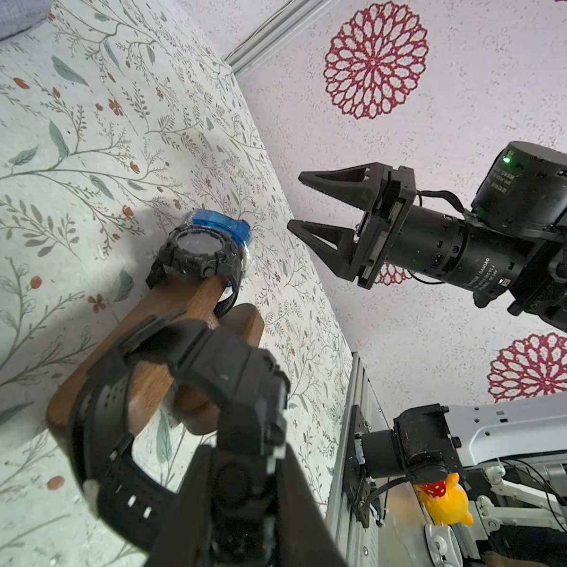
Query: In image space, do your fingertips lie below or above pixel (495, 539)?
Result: above
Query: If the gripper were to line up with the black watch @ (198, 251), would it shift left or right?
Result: left
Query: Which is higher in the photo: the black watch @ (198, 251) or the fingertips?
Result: the black watch @ (198, 251)
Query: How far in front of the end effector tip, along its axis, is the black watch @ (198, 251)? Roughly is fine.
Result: 0.15 m
